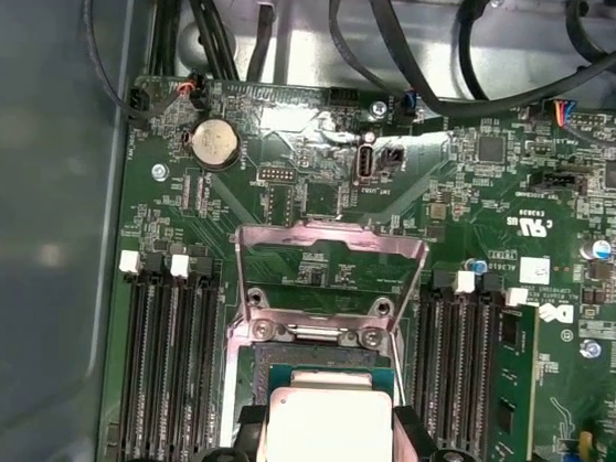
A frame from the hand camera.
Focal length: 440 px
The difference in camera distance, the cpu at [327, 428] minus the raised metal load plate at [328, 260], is -48 mm.
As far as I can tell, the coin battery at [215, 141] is 189 mm from the camera.
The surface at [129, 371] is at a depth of 184 mm.
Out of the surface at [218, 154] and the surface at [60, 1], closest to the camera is the surface at [60, 1].
